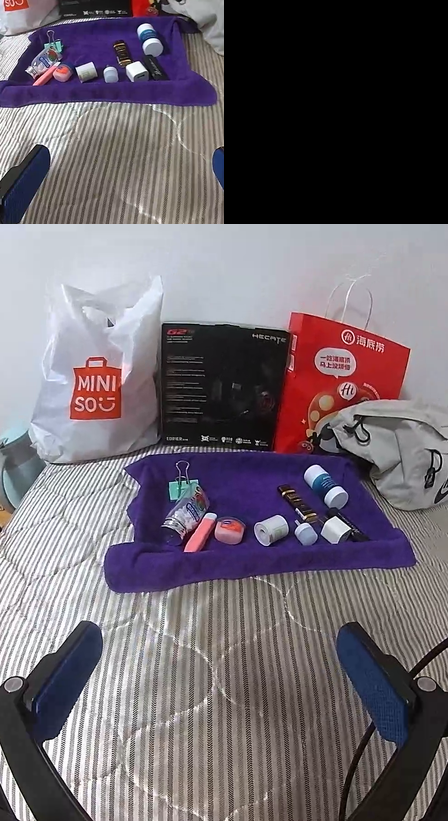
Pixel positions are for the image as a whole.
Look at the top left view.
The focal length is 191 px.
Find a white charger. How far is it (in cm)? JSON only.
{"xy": [137, 71], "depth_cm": 30.5}
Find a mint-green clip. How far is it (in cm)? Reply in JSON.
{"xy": [54, 46], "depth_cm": 39.5}
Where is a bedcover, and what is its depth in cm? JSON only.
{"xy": [159, 159], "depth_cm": 23.7}
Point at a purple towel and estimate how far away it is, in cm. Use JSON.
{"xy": [96, 94], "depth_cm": 29.3}
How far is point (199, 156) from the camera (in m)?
0.233
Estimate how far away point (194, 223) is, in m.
0.176
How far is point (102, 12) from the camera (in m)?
0.489
